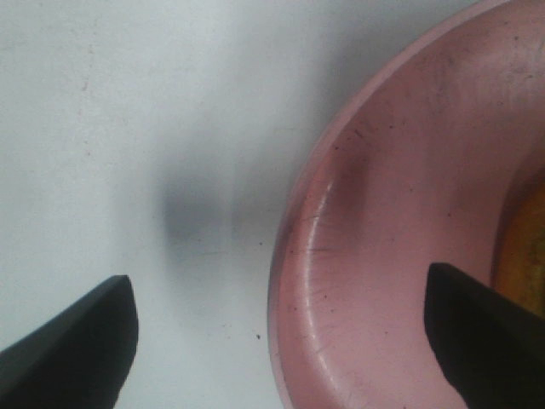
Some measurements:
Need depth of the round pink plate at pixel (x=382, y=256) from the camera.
The camera is separated from the round pink plate by 0.162 meters.
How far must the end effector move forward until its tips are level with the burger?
Counting only the direction the gripper points, the burger is ahead of the jaw tips by 0.033 meters.
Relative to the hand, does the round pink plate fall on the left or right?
Compared with the jaws, the round pink plate is off to the right.
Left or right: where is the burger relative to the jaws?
To grasp the burger, the jaws have to slide right.
